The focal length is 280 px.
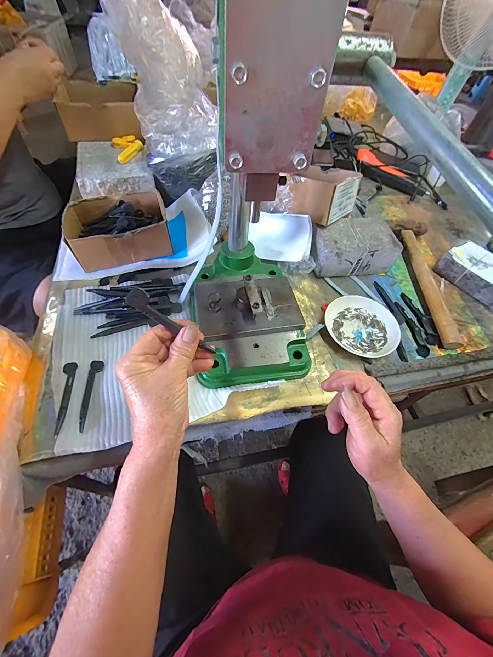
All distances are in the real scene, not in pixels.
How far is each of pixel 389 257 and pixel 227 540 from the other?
0.758 metres

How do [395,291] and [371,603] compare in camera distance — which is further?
[395,291]

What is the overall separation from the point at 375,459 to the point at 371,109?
110.0cm

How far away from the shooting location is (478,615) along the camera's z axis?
0.829ft

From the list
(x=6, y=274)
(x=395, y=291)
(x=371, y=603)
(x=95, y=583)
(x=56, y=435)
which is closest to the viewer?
(x=95, y=583)

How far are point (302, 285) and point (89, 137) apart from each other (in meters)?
0.537

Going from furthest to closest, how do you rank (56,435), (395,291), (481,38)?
1. (481,38)
2. (395,291)
3. (56,435)

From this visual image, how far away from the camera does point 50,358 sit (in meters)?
0.398

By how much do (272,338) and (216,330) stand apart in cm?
8.1

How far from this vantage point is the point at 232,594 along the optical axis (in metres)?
0.331

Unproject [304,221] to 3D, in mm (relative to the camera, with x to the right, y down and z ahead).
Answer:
(101, -187, 495)

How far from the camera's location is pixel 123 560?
0.218 m

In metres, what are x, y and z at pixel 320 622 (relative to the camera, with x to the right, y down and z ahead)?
(0.061, 0.243, 0.234)

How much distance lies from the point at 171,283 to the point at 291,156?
0.994ft

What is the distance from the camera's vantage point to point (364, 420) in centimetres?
26.1

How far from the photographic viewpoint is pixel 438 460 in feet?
2.795

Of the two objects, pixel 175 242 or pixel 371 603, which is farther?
pixel 175 242

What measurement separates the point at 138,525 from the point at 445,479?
2.948 feet

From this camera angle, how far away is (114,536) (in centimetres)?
22.3

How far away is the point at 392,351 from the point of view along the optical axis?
43.5 centimetres

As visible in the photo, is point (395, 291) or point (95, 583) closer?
point (95, 583)

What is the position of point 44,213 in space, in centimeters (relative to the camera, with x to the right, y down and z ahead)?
(-49.0, -27.7, 68.4)

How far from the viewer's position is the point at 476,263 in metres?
0.526
